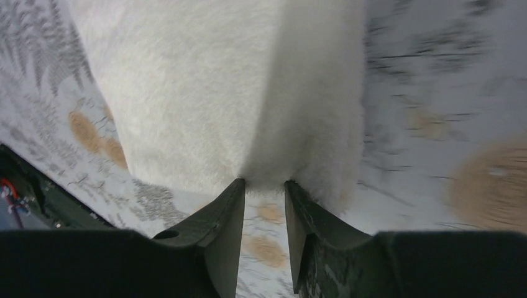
The white towel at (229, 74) sits 6.1 cm from the gripper's fingertips.
